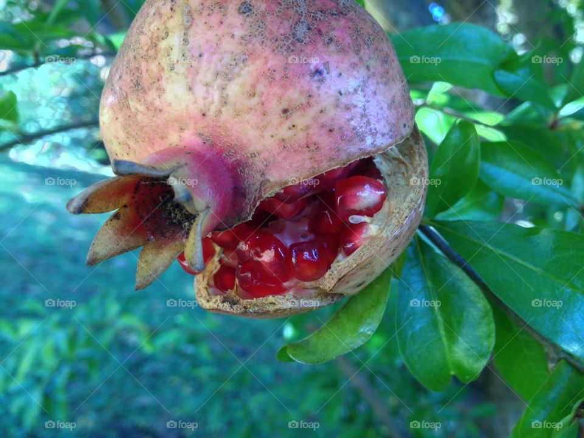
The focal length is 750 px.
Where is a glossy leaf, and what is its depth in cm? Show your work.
Position in the image: (441, 320)
Endpoints: (420, 239), (461, 381)
Apparent span = √((461 - 420)² + (381 - 239)²) = 148 px
True span ≈ 3.8 cm
Distance = focal length · true span / apparent span = 750 · 3.8 / 148 = 19.3 cm
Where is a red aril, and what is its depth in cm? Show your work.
Position in the image: (266, 255)
Endpoints: (242, 241), (291, 273)
Apparent span = √((291 - 242)² + (273 - 241)²) = 59 px
True span ≈ 1.4 cm
Distance = focal length · true span / apparent span = 750 · 1.4 / 59 = 17.8 cm
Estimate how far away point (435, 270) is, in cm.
20.1
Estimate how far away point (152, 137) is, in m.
0.169
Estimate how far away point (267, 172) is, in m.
0.162
